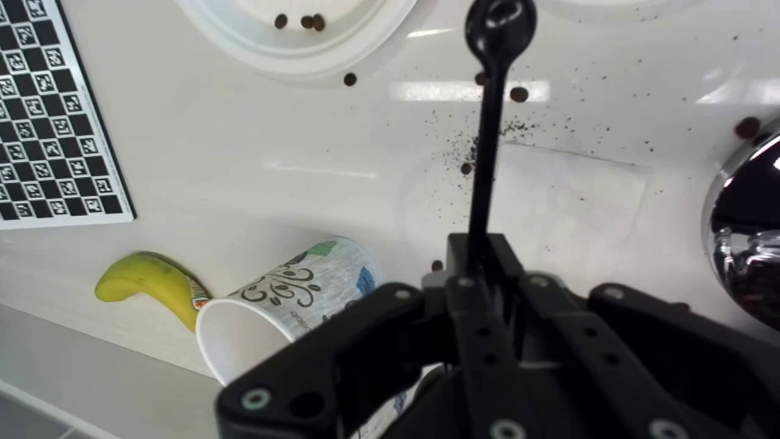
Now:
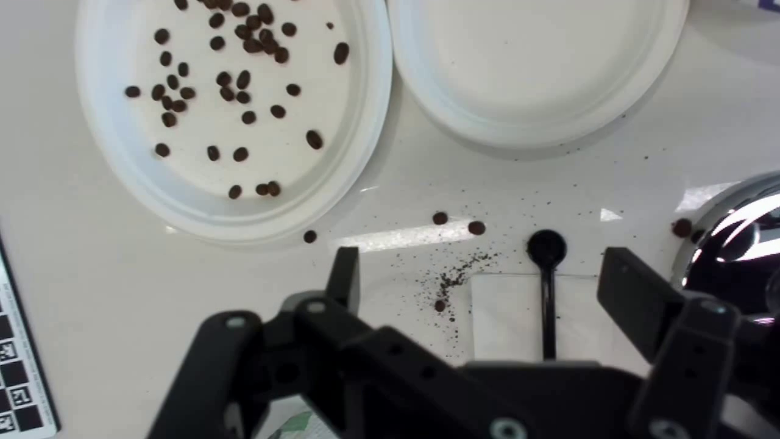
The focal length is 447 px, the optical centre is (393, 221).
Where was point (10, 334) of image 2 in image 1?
[90, 131]
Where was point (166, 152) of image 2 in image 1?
out of view
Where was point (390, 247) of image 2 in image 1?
[427, 102]
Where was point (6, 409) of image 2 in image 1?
[93, 194]
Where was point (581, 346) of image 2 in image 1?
[595, 230]
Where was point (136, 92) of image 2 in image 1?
out of view
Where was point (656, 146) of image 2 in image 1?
[752, 25]
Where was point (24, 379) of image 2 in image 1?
[105, 172]
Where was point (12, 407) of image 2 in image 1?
[98, 193]
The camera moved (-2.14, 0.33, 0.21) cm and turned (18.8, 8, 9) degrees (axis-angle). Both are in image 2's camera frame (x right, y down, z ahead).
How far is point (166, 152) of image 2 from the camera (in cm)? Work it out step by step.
Match in image 1: out of view, so can't triangulate
Estimated depth: about 31.3 cm
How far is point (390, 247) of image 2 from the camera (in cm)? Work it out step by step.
Match in image 1: (427, 102)
Lens distortion: small
Corrected for the turn = (427, 102) rotated by (-18.8, -8, -9) degrees = (357, 252)
Shift in x = 357 - 390 = -33 px
Pixels from centre = 357 - 393 = -36 px
Depth = (focal length * move right - pixels from centre * move ahead) / shift = (447 * (-2.14) - (-36) * 0.21) / (-33) = (-956.58 - (-7.56)) / (-33) = -949.02 / (-33) = 28.8 cm
